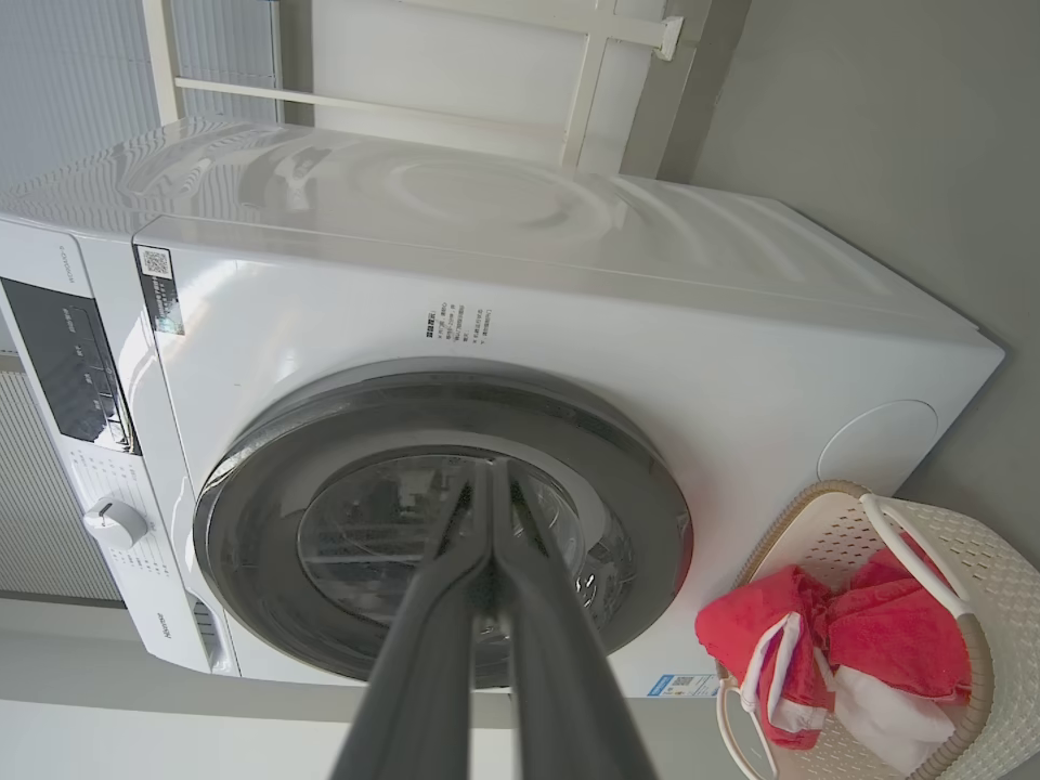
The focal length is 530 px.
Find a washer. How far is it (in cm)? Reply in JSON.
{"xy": [328, 312], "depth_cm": 39.2}
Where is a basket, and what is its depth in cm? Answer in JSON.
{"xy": [1031, 646], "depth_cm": 32.6}
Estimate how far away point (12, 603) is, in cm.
181.6
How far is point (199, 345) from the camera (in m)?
0.404
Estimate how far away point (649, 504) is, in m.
0.464
